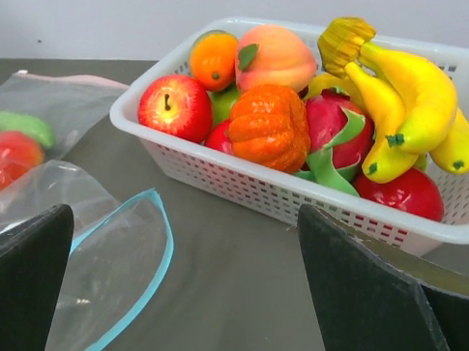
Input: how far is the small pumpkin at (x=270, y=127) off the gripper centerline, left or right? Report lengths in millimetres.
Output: Right 64 millimetres
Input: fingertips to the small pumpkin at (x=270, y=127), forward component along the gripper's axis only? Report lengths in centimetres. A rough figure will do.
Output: 13 centimetres
